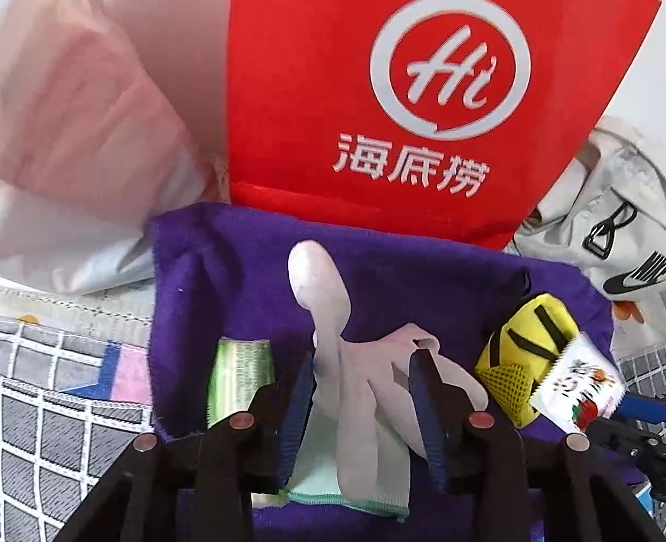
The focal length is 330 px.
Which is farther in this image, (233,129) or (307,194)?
(307,194)

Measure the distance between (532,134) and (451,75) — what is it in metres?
0.068

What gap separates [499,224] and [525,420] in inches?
5.81

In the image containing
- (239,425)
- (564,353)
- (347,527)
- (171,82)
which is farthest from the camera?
(171,82)

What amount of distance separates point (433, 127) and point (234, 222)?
0.134 meters

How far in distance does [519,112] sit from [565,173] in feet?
0.418

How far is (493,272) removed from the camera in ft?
0.770

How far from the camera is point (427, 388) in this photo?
9.2 centimetres

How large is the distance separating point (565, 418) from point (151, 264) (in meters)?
0.292

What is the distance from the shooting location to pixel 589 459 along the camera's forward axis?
51mm

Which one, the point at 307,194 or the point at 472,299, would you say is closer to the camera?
the point at 307,194

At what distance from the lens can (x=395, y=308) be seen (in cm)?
22.8

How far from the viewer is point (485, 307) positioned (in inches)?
9.16

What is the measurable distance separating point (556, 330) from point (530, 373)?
0.210 ft

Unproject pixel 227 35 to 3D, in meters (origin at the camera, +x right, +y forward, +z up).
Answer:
(-0.054, 0.125, 0.114)

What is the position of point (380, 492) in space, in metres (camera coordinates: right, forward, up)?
(0.022, 0.140, -0.113)

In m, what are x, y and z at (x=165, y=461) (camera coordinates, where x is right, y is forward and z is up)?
(-0.045, 0.068, -0.049)

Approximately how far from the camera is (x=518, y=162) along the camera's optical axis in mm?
180

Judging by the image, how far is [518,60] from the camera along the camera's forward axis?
0.406 feet

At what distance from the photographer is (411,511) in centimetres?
14.9

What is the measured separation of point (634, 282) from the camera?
250 mm

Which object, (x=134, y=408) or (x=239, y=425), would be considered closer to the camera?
(x=239, y=425)

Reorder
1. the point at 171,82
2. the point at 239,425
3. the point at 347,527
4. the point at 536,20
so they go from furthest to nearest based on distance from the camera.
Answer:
the point at 171,82, the point at 347,527, the point at 536,20, the point at 239,425
